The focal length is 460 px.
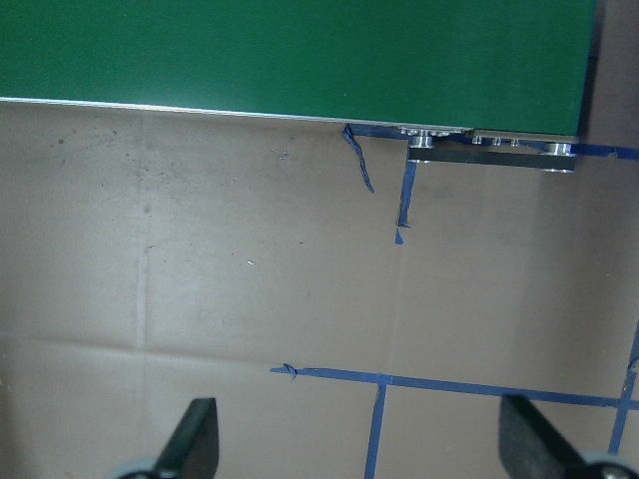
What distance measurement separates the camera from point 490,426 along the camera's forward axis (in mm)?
465

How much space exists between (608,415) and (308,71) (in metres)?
0.435

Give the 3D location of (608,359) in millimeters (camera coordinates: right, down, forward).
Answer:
(278, 116, 448)

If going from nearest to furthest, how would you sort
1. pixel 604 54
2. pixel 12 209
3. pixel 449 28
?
pixel 449 28 < pixel 604 54 < pixel 12 209

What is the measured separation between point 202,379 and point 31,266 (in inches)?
8.02

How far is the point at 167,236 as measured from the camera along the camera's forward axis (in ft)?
1.474

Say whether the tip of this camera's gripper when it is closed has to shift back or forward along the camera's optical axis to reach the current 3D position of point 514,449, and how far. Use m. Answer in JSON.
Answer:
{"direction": "back", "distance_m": 0.027}

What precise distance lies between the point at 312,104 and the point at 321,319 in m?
0.209

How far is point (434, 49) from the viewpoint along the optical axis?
13.46 inches

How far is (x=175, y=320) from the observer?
464mm

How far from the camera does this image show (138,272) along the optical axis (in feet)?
1.499

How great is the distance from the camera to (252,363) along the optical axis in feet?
1.534

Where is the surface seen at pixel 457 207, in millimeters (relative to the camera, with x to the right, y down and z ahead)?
(126, -30, 430)

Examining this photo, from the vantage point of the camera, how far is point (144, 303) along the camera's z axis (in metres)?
0.462

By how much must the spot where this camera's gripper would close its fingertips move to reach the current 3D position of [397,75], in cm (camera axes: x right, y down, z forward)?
(4.5, -18.0, 18.6)

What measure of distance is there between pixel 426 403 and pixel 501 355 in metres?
0.088

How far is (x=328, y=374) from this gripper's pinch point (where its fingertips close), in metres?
0.315

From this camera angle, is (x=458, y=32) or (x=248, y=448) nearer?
(x=458, y=32)

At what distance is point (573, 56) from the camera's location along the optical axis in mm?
338

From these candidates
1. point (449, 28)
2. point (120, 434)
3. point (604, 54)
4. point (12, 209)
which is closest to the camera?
point (449, 28)

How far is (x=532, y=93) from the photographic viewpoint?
0.343 meters

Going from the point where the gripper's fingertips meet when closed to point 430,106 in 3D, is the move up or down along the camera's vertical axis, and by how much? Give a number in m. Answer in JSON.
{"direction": "up", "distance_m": 0.158}

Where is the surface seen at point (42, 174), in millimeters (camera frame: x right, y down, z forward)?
(-268, -63, 444)

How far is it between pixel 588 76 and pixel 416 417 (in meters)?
0.357

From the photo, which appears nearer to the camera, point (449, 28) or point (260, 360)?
point (449, 28)

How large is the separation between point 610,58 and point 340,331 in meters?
0.345
